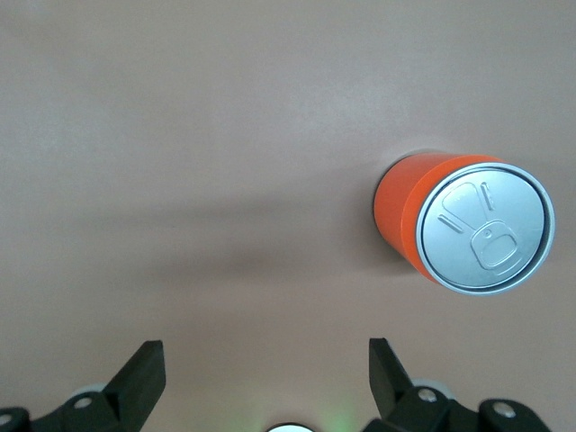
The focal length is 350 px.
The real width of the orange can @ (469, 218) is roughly 16 centimeters.
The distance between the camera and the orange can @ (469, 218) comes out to 41 centimeters.
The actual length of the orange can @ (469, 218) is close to 25 centimeters.
